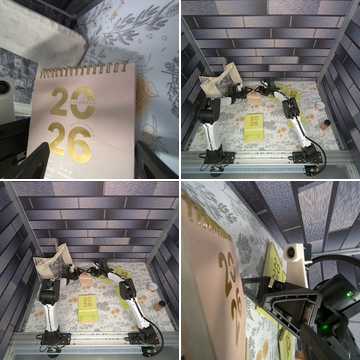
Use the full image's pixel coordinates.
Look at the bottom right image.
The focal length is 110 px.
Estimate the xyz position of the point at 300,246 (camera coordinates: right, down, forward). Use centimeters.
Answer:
(5.2, -4.0, 19.6)

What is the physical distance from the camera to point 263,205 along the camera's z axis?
0.32 meters

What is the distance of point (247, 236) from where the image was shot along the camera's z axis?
0.24m

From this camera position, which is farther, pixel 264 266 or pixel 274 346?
pixel 274 346

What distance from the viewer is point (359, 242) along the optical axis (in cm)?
66.1

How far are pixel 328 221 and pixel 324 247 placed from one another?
28.4 centimetres

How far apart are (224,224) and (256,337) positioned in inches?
9.40

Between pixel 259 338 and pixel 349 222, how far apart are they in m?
0.51

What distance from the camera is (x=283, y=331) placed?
411 millimetres

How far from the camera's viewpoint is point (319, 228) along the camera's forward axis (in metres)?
0.48

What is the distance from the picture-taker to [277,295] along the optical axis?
0.14 meters

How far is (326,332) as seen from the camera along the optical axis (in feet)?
0.79

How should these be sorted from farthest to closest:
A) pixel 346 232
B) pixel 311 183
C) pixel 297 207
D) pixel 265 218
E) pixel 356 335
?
pixel 356 335 > pixel 346 232 > pixel 265 218 > pixel 297 207 > pixel 311 183

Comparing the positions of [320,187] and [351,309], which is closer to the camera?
[351,309]

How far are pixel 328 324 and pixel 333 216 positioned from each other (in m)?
0.35

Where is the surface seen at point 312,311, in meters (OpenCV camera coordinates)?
(0.055, 0.050, 0.151)

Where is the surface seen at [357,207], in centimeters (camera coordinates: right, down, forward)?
(27.9, -19.1, 37.7)

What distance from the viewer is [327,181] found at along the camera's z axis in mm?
270

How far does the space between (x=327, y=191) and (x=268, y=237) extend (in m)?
0.20

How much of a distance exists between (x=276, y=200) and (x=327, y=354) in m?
0.33

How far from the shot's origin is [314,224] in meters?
0.45

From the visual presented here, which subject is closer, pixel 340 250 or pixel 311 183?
pixel 311 183

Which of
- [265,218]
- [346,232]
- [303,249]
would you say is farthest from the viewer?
[346,232]
